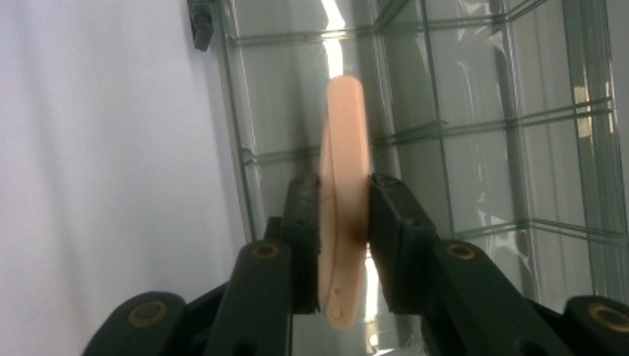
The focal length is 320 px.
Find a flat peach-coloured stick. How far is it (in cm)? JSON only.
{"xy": [341, 193], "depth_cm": 8.5}
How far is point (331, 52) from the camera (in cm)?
13.6
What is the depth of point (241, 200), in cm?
13.5
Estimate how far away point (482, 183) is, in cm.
14.8
